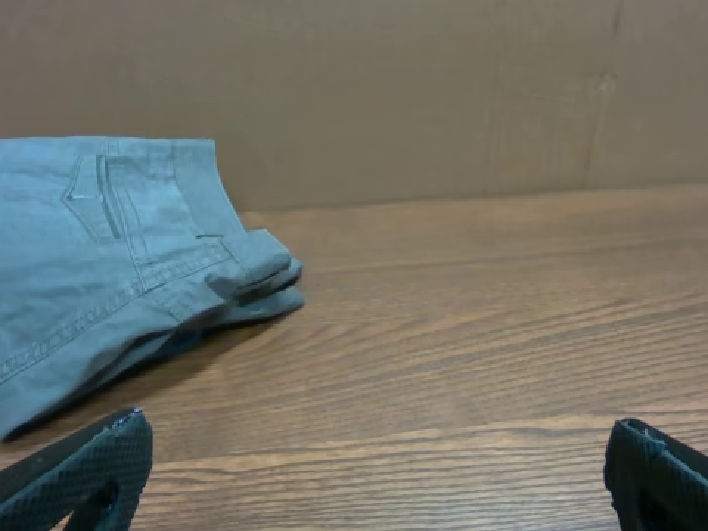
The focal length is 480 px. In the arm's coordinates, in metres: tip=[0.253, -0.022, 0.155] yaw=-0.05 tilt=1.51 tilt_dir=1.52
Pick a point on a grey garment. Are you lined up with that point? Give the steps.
Grey garment: at (83, 250)
Spot straight below the gripper: below the picture
Gap right in the picture ≈ -0.199 m
Gap up in the picture ≈ 0.213 m
Picture right, in the arm's axes = (cos(yaw), sin(yaw)) = (cos(-0.05), sin(-0.05)) = (0.999, -0.050)
Picture up, in the arm's axes = (-sin(yaw), cos(yaw)) = (0.050, 0.999)
Move = gap right × picture right + gap up × picture up = -0.199 × (0.999, -0.050) + 0.213 × (0.050, 0.999) = (-0.188, 0.223) m
New position = tip + move = (0.253, -0.022) + (-0.188, 0.223) = (0.065, 0.201) m
Length of the move = √((-0.188)² + 0.223²) = 0.292 m
Lined up (within 0.02 m)? 0.292 ≥ 0.02, so no
